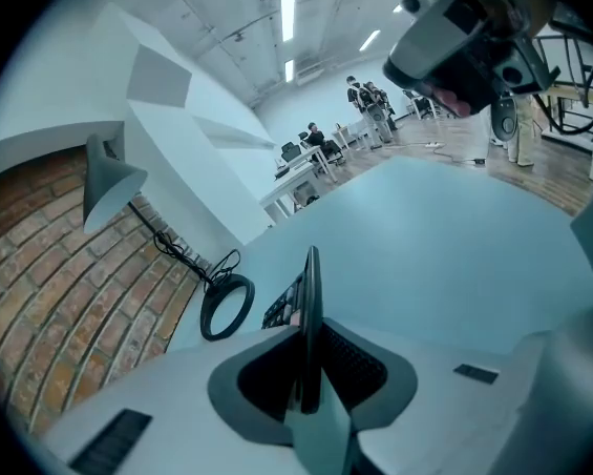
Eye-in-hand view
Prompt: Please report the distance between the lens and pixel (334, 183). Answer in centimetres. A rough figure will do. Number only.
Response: 301

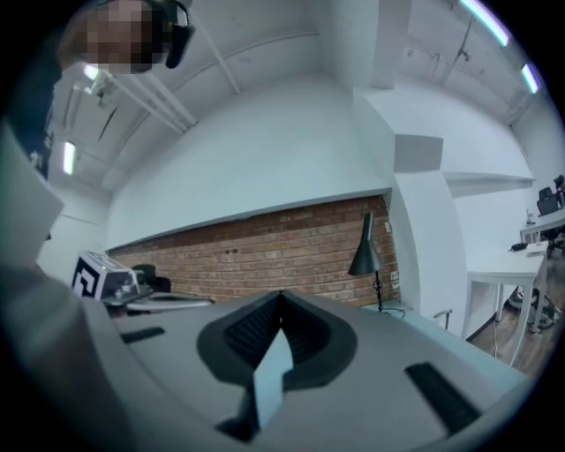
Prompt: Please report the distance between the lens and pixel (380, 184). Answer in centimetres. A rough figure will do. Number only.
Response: 63

